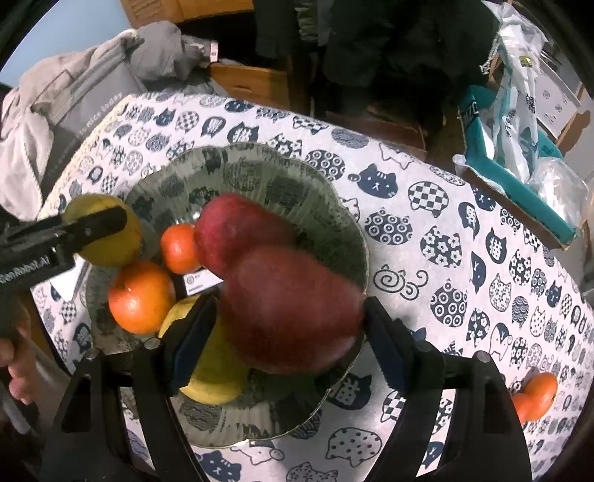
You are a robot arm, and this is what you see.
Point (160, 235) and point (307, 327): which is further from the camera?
Point (160, 235) lies farther out.
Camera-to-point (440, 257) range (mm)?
156mm.
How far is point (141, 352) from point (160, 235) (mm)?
My estimate is 186mm.
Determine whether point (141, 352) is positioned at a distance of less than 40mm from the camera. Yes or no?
No
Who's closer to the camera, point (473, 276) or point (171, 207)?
Point (473, 276) is the nearer one.
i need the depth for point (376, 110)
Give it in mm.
I'd say 574mm.
